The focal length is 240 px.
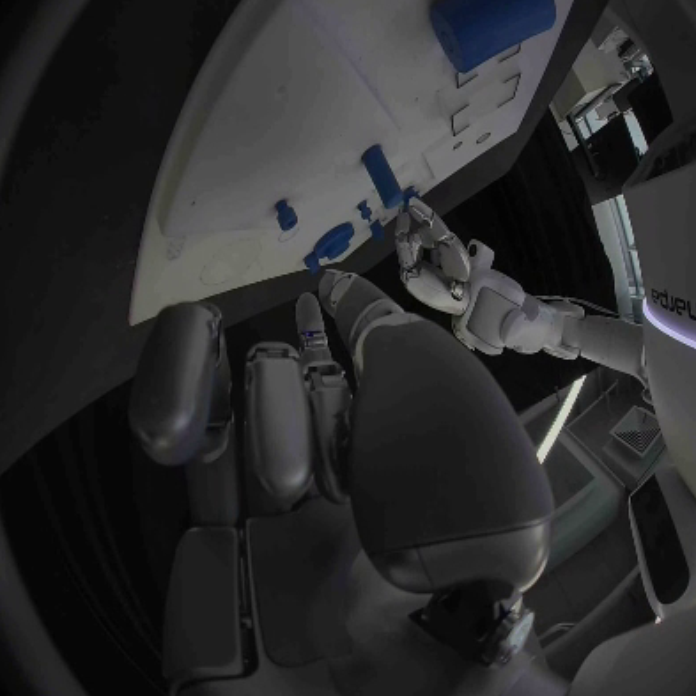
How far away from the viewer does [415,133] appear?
179mm

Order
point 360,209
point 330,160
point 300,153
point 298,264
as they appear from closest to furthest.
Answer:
1. point 300,153
2. point 330,160
3. point 360,209
4. point 298,264

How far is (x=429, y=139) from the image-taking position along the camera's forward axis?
0.20 metres

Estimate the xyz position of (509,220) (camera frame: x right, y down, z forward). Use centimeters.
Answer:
(89.5, -58.2, 106.9)

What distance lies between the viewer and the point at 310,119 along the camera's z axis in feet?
0.32

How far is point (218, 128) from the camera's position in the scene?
0.07 meters

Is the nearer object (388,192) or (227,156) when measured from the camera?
(227,156)

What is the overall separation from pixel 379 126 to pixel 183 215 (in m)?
0.12

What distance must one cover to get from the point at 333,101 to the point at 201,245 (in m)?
0.12

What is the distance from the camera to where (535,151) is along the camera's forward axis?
3.063ft

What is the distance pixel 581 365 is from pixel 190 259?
5.657 ft

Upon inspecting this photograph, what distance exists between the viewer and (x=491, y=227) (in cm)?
111.0

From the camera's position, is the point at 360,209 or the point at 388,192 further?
the point at 360,209

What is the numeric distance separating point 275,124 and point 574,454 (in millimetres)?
2559

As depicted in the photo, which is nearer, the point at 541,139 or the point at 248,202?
the point at 248,202

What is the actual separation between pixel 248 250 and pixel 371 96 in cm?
15.5

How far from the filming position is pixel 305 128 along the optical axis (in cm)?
10.1

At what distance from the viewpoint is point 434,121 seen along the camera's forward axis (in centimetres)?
17.1

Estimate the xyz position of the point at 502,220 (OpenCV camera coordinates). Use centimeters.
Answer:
(85.4, -58.0, 108.3)

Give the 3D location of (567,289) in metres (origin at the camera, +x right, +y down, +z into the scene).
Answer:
(1.267, -0.278, 0.995)

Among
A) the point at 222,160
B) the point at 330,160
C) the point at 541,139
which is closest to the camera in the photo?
the point at 222,160

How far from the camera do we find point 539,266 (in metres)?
1.05

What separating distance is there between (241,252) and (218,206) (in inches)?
3.81
